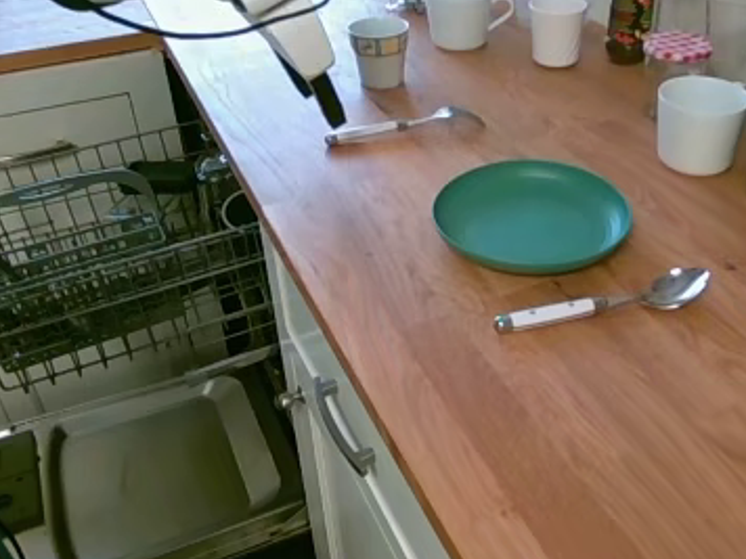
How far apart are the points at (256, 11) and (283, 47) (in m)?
0.040
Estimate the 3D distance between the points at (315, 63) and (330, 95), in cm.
8.0
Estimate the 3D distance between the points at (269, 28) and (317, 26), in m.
0.045
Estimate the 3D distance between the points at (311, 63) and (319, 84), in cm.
6.5
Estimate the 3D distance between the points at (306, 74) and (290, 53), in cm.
2.7
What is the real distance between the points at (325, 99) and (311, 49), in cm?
9.4
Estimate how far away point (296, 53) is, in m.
0.770
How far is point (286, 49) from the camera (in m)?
0.763
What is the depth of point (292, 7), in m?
0.756
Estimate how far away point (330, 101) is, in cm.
86.7
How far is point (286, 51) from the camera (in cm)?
76.4
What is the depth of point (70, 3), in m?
0.704
